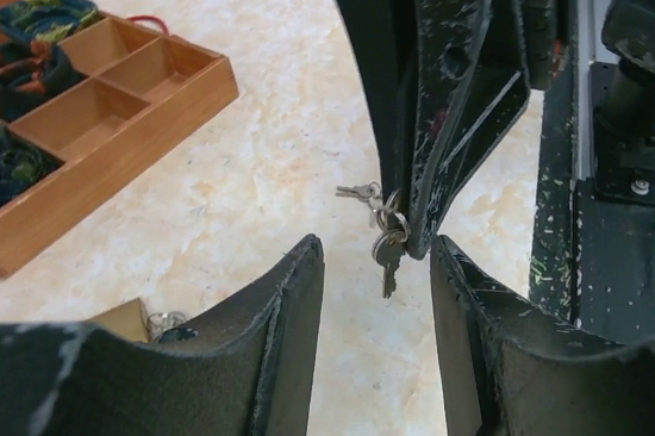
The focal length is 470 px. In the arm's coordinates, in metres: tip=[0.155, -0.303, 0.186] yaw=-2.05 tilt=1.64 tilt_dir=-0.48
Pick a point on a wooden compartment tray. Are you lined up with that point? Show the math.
Wooden compartment tray: at (155, 86)
Going straight down, the gripper lands at: (398, 425)
Error right in the image ~ -0.248 m
Error up in the image ~ 0.328 m
Image right, in the arm's axes = (cos(yaw), sin(yaw)) = (cos(-2.05), sin(-2.05)) = (-0.461, -0.887)
Image up, in the arm's axes = (-sin(yaw), cos(yaw)) = (0.887, -0.461)
Move = error right * image right + error up * image up = -0.248 * (-0.461, -0.887) + 0.328 * (0.887, -0.461) = (0.405, 0.069) m
New position = tip + move = (0.155, -0.303) + (0.405, 0.069) = (0.560, -0.234) m
Distance to move = sqrt(0.405**2 + 0.069**2) = 0.411 m
Lined up (within 0.02 m)? 0.411 >= 0.02, so no
